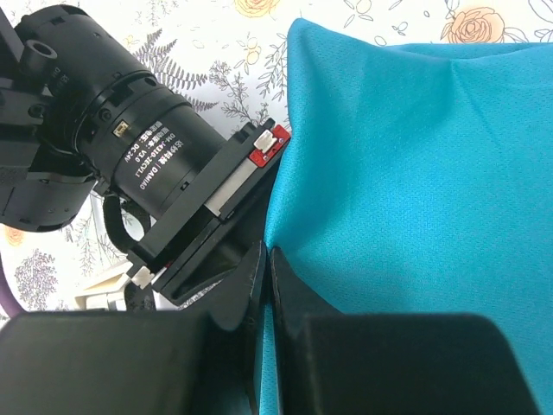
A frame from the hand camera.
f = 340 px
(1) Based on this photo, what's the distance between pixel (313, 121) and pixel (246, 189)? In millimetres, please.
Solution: about 42 millimeters
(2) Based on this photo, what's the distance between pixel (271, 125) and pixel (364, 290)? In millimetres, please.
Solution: about 84 millimeters
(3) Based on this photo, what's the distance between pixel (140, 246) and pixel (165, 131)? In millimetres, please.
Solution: about 54 millimeters
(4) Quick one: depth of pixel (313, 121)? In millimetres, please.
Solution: about 150 millimeters
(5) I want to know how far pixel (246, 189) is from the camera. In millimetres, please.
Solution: about 150 millimeters
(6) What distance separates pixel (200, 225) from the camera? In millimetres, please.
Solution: about 158 millimeters
